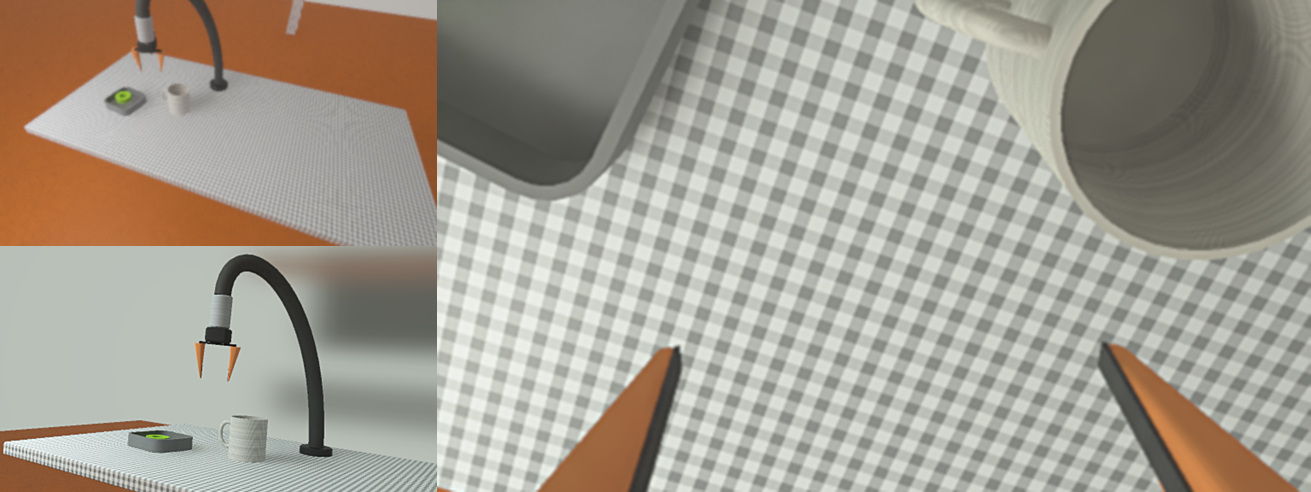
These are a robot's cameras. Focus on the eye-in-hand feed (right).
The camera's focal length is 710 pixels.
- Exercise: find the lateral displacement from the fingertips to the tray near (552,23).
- Close to 12.1cm left.
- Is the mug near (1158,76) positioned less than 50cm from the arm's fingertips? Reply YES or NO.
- YES
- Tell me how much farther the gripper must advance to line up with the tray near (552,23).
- That'd be 19.1cm.
